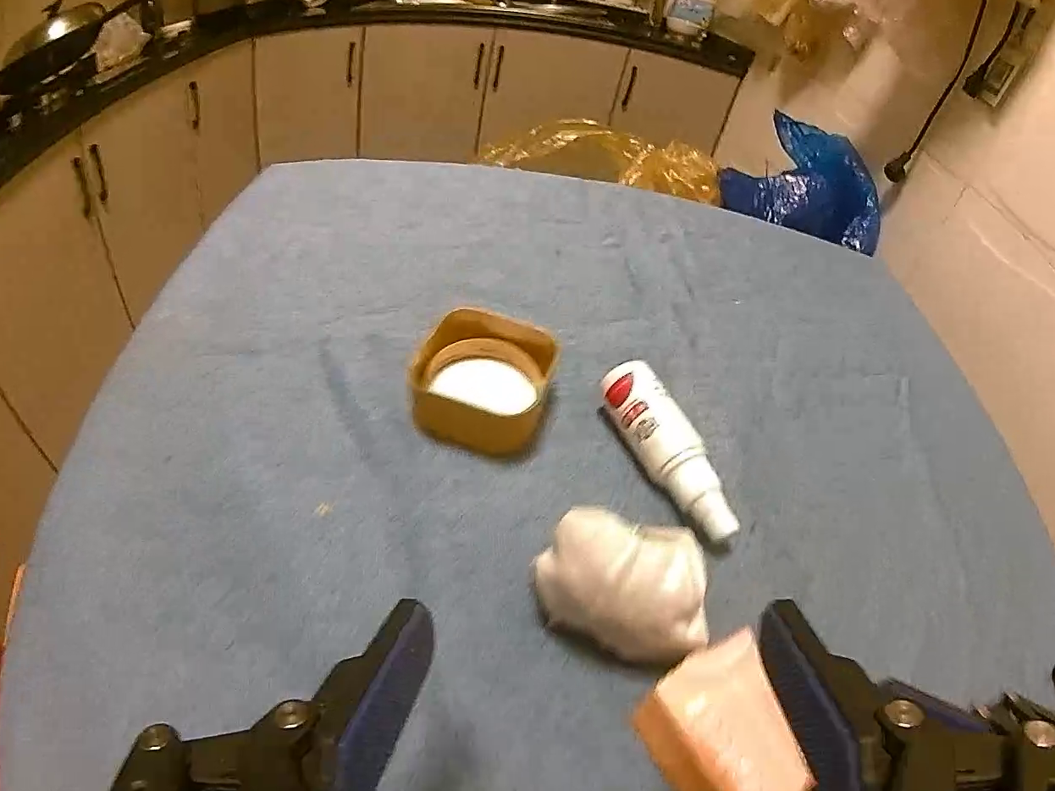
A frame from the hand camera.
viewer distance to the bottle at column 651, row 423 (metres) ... 0.242
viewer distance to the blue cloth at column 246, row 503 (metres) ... 0.193
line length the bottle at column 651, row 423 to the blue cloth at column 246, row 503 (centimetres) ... 19.1
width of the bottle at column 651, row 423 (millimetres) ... 31
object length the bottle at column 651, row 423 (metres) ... 0.099
